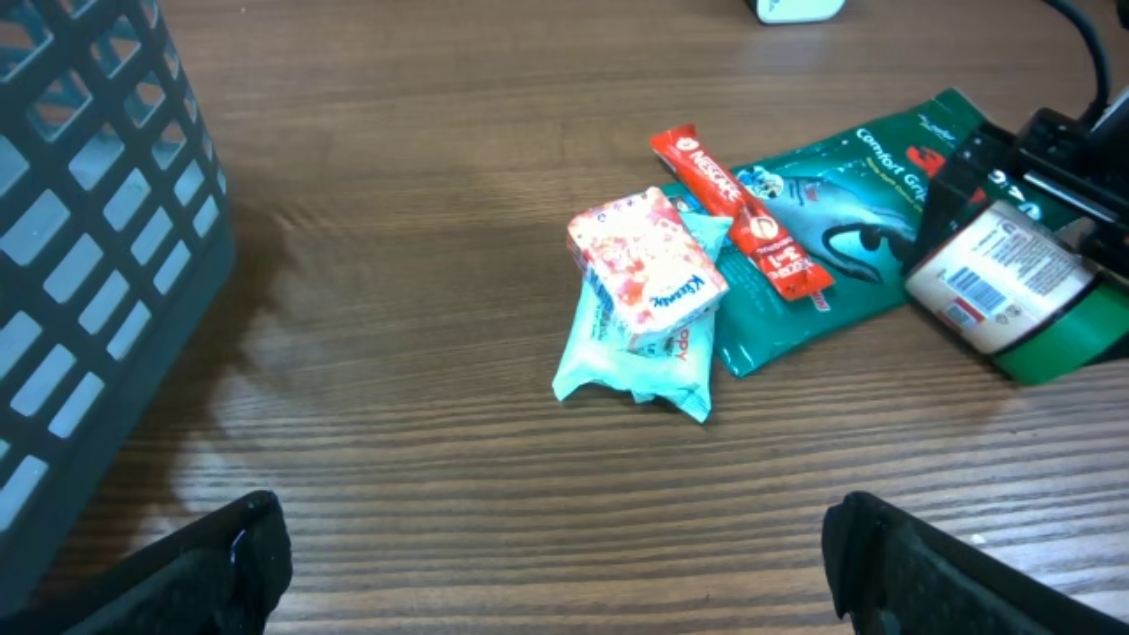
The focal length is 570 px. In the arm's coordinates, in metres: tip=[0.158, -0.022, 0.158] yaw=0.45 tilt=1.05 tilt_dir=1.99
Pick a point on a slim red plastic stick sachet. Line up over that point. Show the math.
Slim red plastic stick sachet: at (762, 239)
Going straight down, the gripper lands at: (540, 630)
Error right in the image: about 0.124 m
Error up in the image: about 0.203 m
Image right, in the arm's axes = (cos(yaw), sin(yaw)) = (cos(0.45), sin(0.45)) = (0.900, 0.435)
Image up, in the arm's axes = (-sin(yaw), cos(yaw)) = (-0.435, 0.900)
Move = error right * image right + error up * image up = 0.124 * (0.900, 0.435) + 0.203 * (-0.435, 0.900) = (0.023, 0.237) m
Target = tip + move = (0.158, -0.022) + (0.023, 0.237) = (0.181, 0.215) m
Length of the move = sqrt(0.023^2 + 0.237^2) = 0.238 m
Lined up before moving (within 0.02 m)? 0.238 >= 0.02, so no
